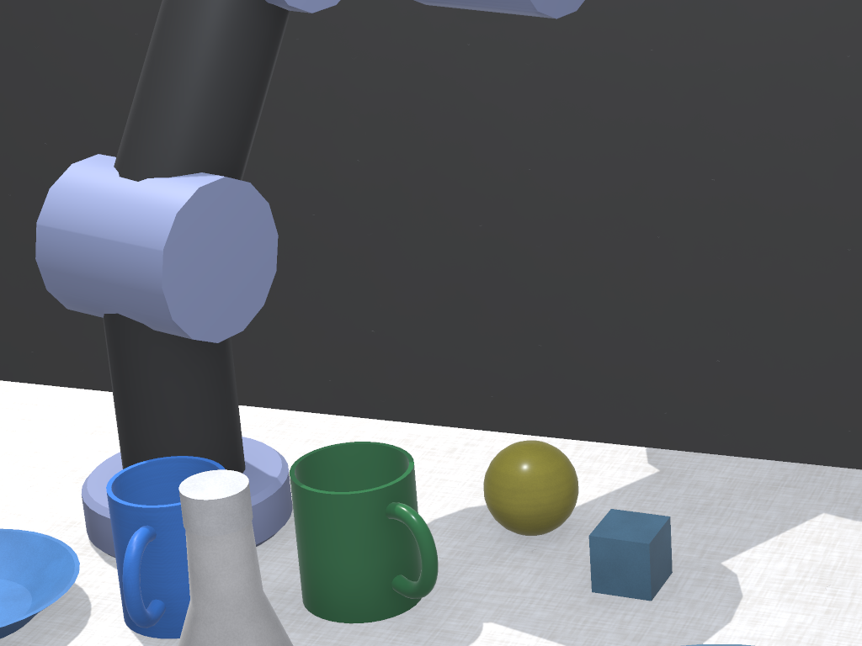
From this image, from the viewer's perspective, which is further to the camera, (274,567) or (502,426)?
(502,426)

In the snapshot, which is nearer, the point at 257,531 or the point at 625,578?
the point at 625,578

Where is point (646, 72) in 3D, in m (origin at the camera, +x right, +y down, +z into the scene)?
(0.151, -0.176, 1.549)

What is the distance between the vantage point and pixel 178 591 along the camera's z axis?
4.227 feet

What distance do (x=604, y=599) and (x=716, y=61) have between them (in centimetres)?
41.9

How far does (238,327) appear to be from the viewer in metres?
1.37

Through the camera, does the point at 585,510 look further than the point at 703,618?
Yes

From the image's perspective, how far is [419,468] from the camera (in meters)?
1.50

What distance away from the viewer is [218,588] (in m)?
0.94

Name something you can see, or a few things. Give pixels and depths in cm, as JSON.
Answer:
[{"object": "ball", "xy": [530, 488], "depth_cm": 135.8}]

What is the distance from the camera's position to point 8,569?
138.3 cm

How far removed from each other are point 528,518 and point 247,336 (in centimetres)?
46.3

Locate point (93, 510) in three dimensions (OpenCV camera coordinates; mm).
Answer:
(-214, 119, 1400)

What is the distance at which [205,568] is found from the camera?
942 mm

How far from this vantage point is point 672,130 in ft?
5.11

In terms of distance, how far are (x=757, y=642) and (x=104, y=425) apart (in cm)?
56.6

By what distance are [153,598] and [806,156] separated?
555 mm

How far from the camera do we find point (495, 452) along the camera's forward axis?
1515mm
